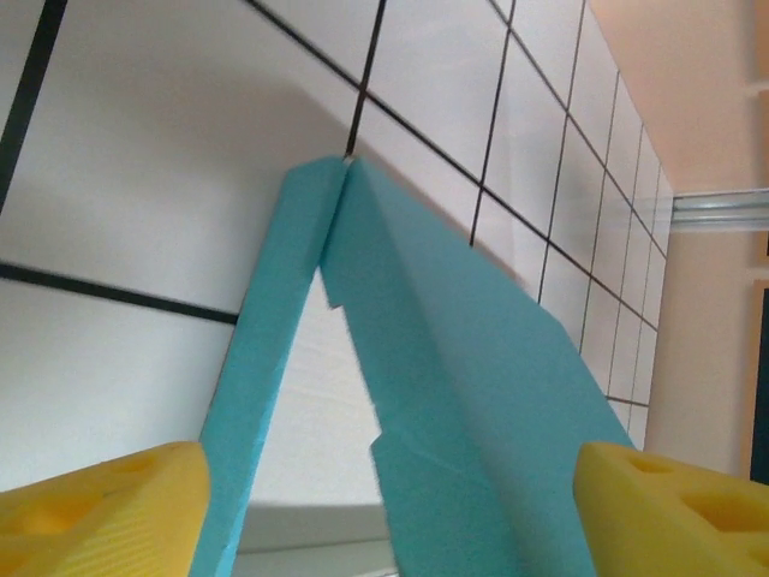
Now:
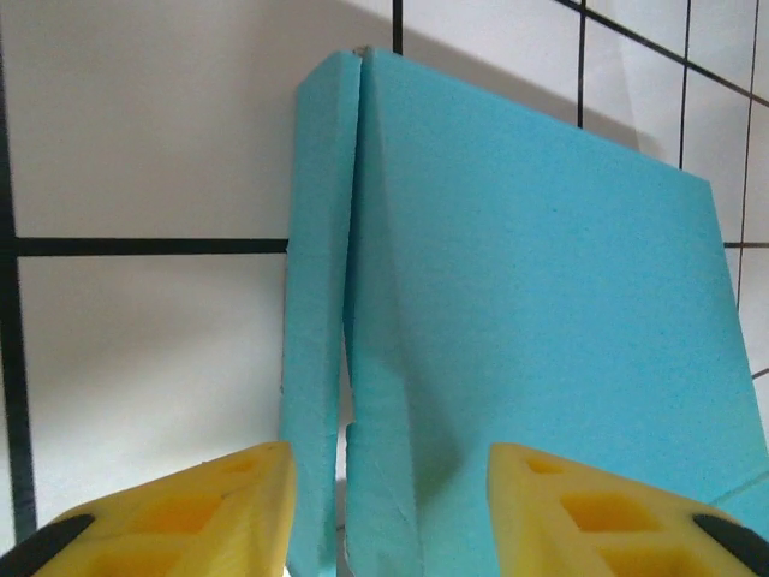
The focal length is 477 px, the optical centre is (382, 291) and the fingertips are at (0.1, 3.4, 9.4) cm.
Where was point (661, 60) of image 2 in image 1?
[532, 234]
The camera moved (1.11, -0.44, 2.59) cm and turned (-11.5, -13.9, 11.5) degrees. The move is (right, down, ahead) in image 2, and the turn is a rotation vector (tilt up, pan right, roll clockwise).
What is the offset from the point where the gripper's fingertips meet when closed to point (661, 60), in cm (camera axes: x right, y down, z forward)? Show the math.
Same point in image 1: (532, 234)
Lens distortion: small, but the point shifts too little to triangulate reliably
Depth by eye ≈ 24.3 cm
Right of the camera ≈ 14.4 cm
Down from the camera ≈ -11.9 cm
From the fingertips = (right, down, depth) - fingertips = (14.4, -11.9, 24.3) - (0.1, 3.4, 9.4) = (14.3, -15.3, 14.9) cm
Would the fingertips close on that exact spot? no
